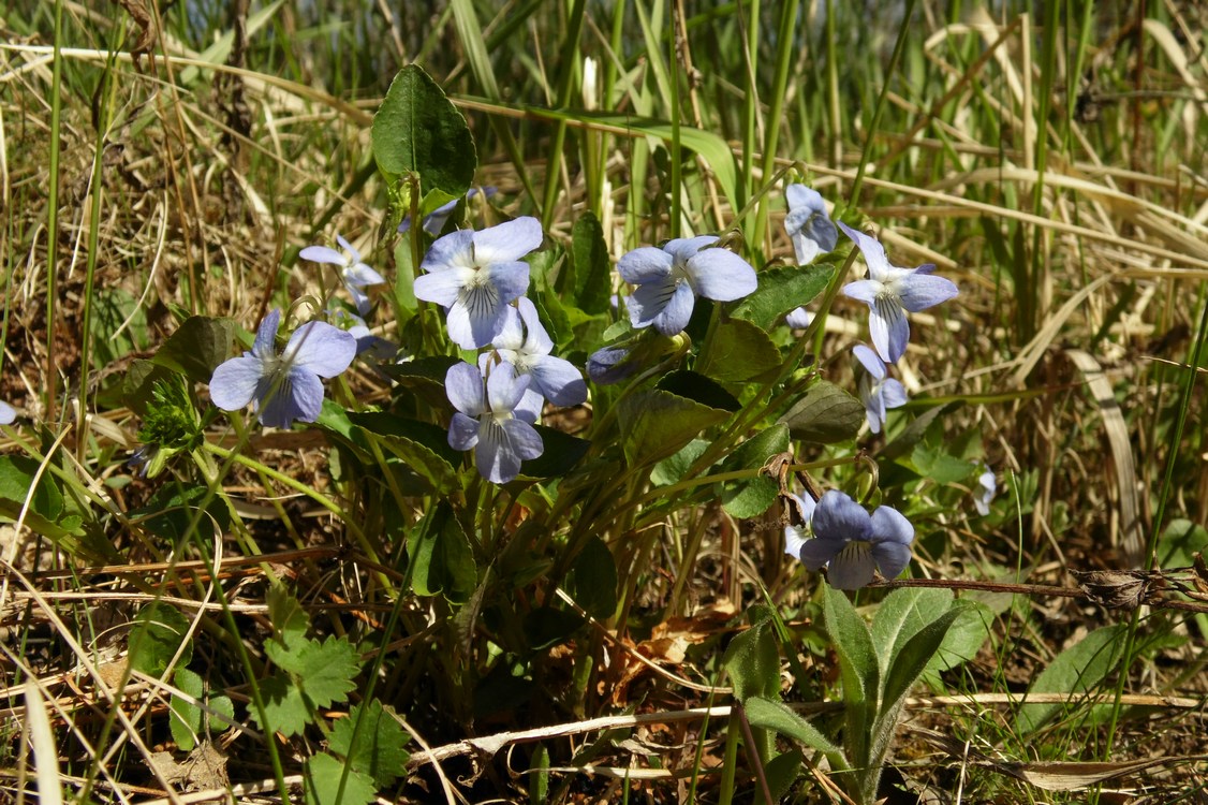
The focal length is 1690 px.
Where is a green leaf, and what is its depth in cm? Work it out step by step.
Location: (423, 135)
Endpoints: (393, 82), (458, 195)
Size in the image = sqrt((458 - 393)**2 + (195 - 82)**2) = 130 px
True size ~ 2.0 cm
Depth = focal length * true size / size in the image = 1690 * 2.0 / 130 = 26.0 cm
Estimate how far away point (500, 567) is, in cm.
25.1
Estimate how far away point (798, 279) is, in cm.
25.1
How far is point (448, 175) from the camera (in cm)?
25.6
